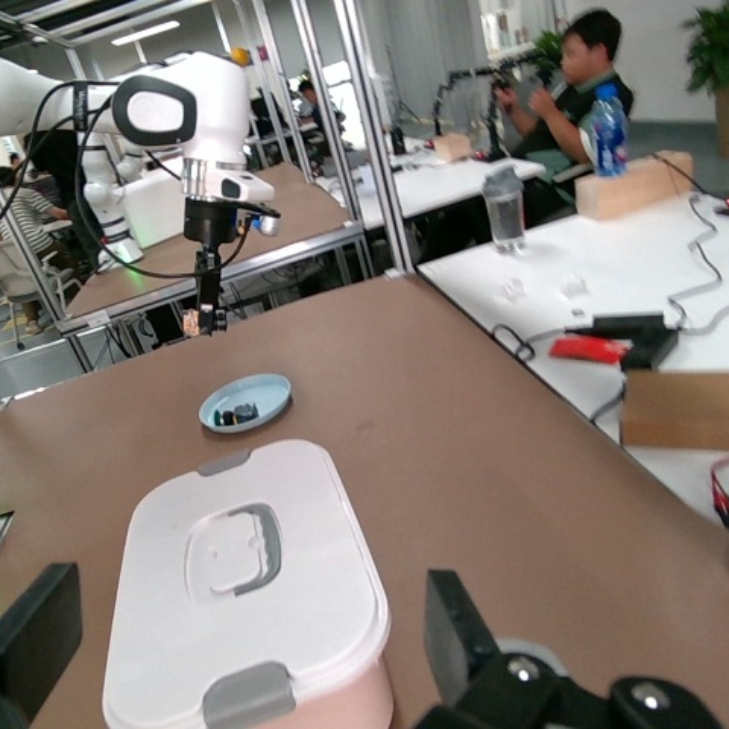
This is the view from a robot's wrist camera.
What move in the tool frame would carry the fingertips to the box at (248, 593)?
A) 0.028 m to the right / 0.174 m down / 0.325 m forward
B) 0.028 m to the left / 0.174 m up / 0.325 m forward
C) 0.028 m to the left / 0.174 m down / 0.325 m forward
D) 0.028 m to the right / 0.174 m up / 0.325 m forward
C)
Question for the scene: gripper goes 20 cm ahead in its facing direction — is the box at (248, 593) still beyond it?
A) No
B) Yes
B)
